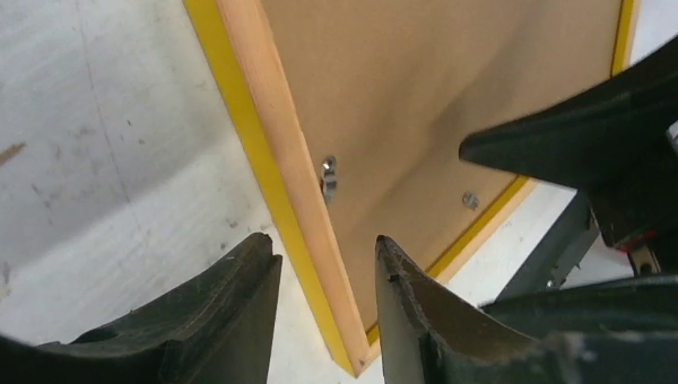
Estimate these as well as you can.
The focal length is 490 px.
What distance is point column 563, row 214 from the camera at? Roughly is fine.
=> 48 cm.
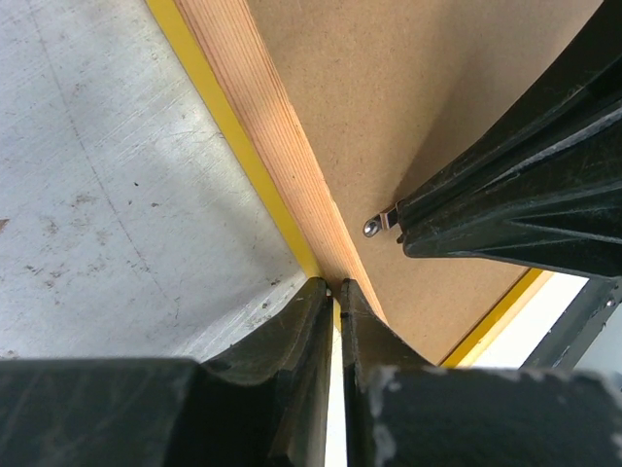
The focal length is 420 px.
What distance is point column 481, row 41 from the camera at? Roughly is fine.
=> 16 cm.
